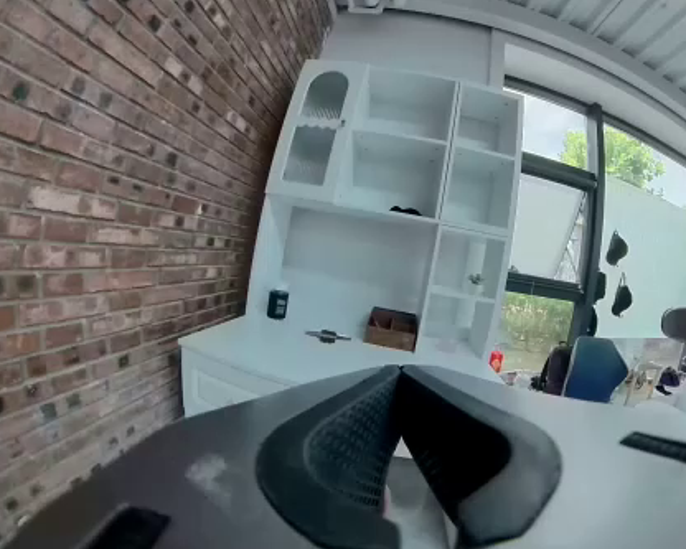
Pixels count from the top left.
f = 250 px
Compare the depth of pixel <584, 121> and the desk at <274, 347>; which is closer to the camera?
=> desk at <274, 347>
quick q: pixel <319, 297> farther from cam than pixel <259, 112>? Answer yes or no.
=> Yes
Distance of pixel <485, 286> from the lens? [inches] A rough figure will do. Digits only.
=> 37
Report the depth value at pixel <541, 244>. [inches] A rough figure will do. Digits only.
=> 53
Estimate the camera's range to pixel <315, 281>. [inches] A rough figure will do. Digits only.
=> 50
Say the depth of pixel <436, 356>. [inches] A rough figure will do. Digits only.
=> 34
For the log: distance between pixel <315, 281> and the desk at <274, 347>? [inches] A rough figure will do. Digits only.
=> 21
